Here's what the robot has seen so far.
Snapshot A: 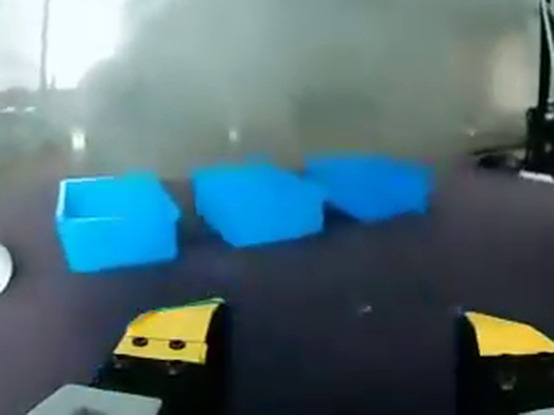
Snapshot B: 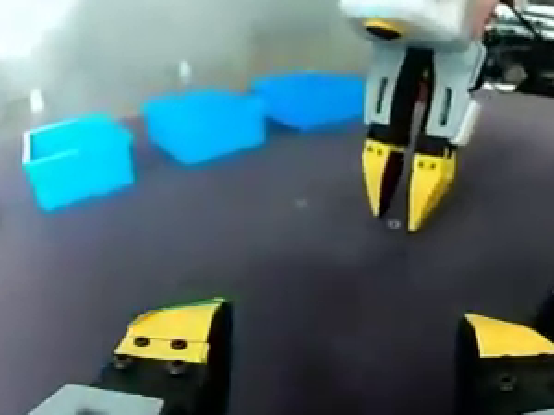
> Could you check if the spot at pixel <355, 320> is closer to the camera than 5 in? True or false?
false
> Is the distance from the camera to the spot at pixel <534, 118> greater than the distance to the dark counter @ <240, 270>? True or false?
true
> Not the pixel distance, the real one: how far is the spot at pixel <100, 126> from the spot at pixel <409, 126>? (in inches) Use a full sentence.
As the crow flies, the spot at pixel <100, 126> to the spot at pixel <409, 126> is 15.0 in.
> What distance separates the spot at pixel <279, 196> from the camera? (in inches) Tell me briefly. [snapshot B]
The spot at pixel <279, 196> sits 13.5 in from the camera.
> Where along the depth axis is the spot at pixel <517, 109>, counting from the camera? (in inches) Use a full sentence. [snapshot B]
The spot at pixel <517, 109> appears at a camera distance of 20.6 in.
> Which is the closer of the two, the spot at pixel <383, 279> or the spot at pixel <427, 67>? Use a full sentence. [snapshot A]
Between the spot at pixel <383, 279> and the spot at pixel <427, 67>, the one more in the foreground is the spot at pixel <383, 279>.
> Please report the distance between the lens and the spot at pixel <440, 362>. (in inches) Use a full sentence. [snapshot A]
The spot at pixel <440, 362> appears at a camera distance of 8.6 in.
